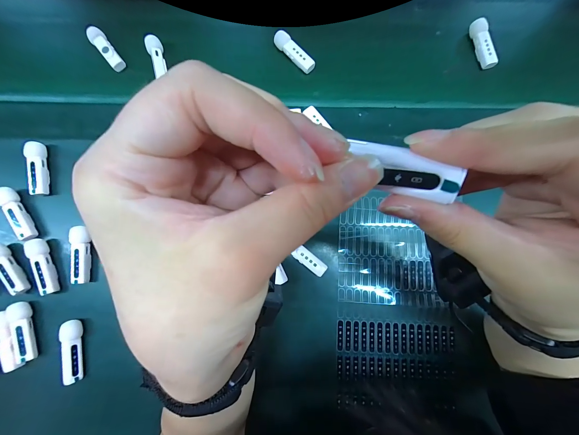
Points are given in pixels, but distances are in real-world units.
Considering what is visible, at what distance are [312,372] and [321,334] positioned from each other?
0.040m

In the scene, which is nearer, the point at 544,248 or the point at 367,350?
the point at 544,248

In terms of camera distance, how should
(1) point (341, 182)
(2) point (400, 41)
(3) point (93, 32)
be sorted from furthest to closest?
(2) point (400, 41) → (3) point (93, 32) → (1) point (341, 182)

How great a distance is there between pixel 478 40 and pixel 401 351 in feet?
1.324

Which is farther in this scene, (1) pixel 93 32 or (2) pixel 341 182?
(1) pixel 93 32

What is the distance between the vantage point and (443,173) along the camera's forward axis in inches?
3.16

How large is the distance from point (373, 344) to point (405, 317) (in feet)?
0.159

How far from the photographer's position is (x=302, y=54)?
0.318m

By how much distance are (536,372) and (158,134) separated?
11.71 inches

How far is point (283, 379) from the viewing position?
26.8cm

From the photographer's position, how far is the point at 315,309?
287 millimetres

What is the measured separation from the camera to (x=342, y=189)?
0.244 feet

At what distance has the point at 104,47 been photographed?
31.7 centimetres

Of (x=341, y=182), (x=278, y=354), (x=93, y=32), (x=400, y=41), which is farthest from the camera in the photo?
(x=400, y=41)

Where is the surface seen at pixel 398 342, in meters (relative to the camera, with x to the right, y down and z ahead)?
(0.124, 0.142, 0.281)

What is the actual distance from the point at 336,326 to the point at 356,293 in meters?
0.043

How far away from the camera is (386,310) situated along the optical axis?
0.283 meters

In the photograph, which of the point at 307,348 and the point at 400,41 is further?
the point at 400,41

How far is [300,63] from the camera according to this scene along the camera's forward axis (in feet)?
1.048

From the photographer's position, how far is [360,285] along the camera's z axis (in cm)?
28.7

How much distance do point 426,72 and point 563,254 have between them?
0.363 meters

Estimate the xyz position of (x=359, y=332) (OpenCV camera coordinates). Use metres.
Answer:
(0.080, 0.131, 0.283)

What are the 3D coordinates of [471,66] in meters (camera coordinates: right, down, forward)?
(0.242, -0.200, 0.328)
